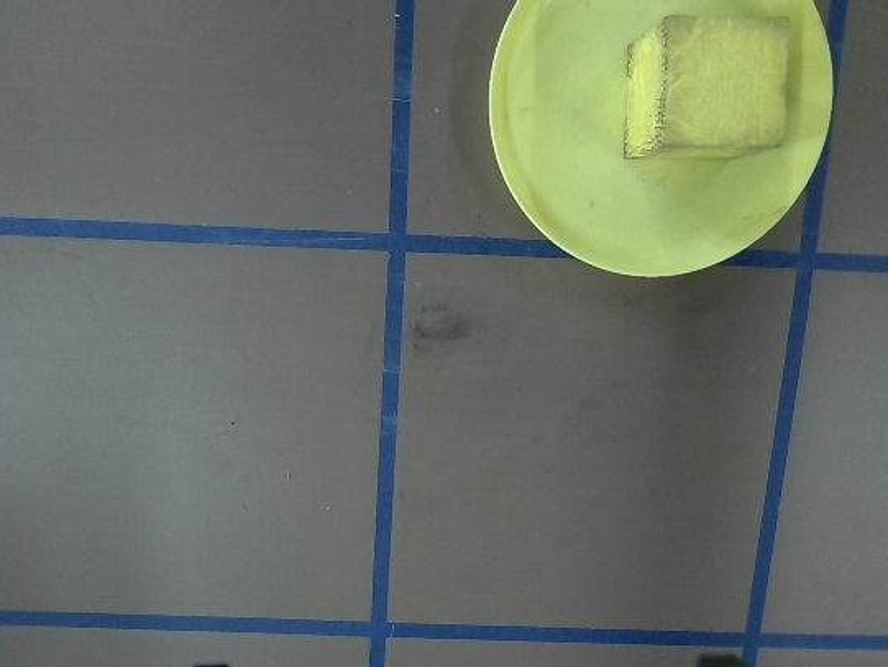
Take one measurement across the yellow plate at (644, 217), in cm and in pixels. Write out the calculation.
Actual size ≈ 18.0 cm
Opposite edges: (493, 138), (824, 138)
Apparent size = 824 - 493 = 331 px
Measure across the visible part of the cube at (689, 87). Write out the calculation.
Actual size ≈ 7.6 cm
Opposite edges: (629, 87), (785, 87)
Apparent size = 785 - 629 = 156 px
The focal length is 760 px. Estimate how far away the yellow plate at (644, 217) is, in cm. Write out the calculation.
Depth = focal length · actual size / apparent size = 760 · 18.0 / 331 = 41.3 cm
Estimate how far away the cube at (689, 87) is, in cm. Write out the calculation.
Depth = focal length · actual size / apparent size = 760 · 7.6 / 156 = 37.0 cm
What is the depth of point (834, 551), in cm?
47.6
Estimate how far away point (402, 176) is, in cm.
42.7
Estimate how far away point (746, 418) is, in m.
0.458
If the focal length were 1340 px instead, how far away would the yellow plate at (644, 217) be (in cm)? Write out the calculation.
Depth = focal length · actual size / apparent size = 1340 · 18.0 / 331 = 72.9 cm
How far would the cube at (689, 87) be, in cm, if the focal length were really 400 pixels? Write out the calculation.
Depth = focal length · actual size / apparent size = 400 · 7.6 / 156 = 19.5 cm
